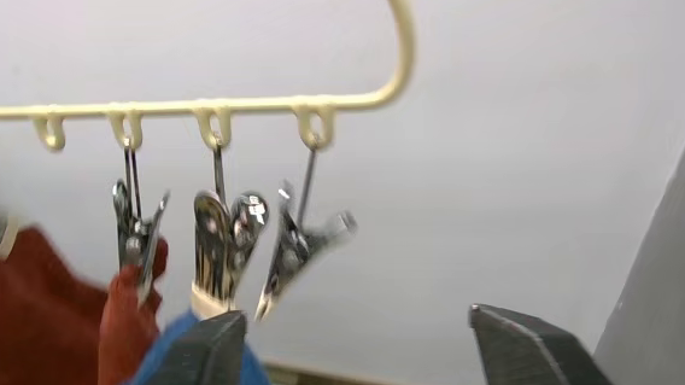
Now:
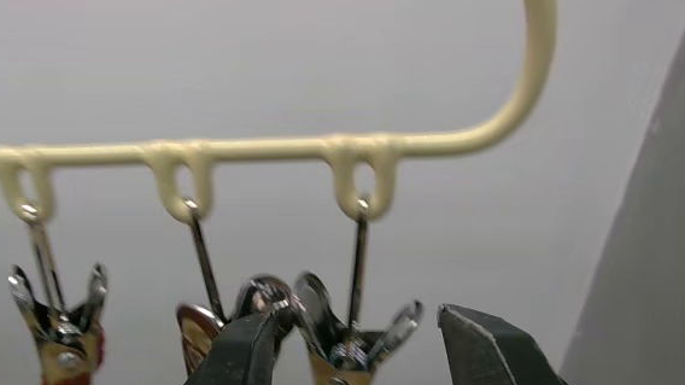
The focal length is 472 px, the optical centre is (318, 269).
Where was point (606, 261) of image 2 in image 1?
[655, 231]
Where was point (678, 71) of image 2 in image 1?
out of view
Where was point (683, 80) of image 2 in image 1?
out of view
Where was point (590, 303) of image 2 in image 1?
[636, 274]
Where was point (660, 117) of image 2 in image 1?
out of view
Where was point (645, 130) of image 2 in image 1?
out of view
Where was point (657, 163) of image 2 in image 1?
out of view
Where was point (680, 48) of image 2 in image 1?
out of view
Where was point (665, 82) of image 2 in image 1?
out of view
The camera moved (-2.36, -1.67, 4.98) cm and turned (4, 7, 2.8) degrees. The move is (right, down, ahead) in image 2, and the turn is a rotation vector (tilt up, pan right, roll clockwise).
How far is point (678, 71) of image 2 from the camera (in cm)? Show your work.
Same point in image 1: out of view, so can't triangulate
Depth by eye ≈ 61.3 cm
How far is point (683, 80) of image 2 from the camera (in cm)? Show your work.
Same point in image 1: out of view, so can't triangulate
Depth by eye ≈ 60.5 cm
